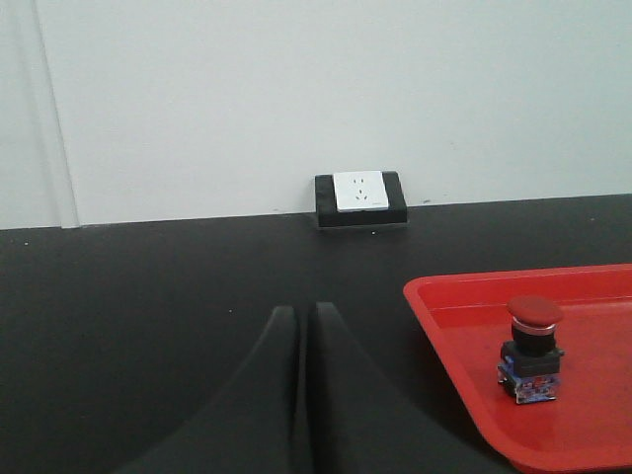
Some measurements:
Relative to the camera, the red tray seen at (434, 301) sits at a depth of 20 inches.
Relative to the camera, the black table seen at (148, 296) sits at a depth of 23 inches.
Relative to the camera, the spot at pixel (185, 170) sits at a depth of 34 inches.
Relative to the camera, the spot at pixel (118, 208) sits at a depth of 34 inches.
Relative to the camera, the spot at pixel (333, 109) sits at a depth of 33 inches.
